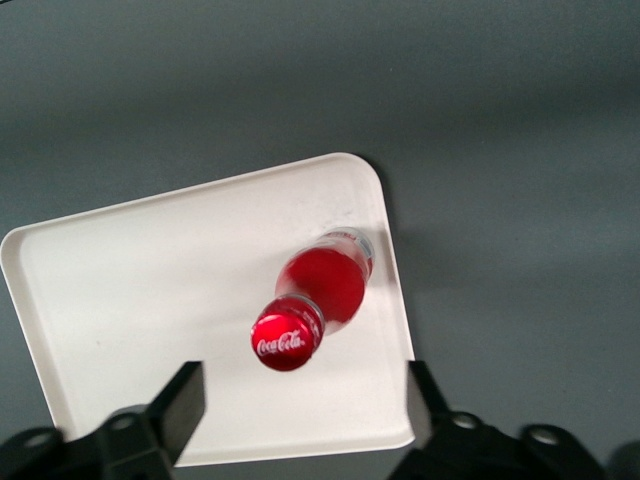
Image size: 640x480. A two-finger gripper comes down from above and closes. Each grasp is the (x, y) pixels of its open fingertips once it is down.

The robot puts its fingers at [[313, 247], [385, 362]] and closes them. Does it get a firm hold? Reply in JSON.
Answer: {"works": false, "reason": "slips"}

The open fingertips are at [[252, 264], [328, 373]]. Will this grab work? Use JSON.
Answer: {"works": true}

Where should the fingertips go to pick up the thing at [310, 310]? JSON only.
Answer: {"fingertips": [[251, 290], [342, 342]]}

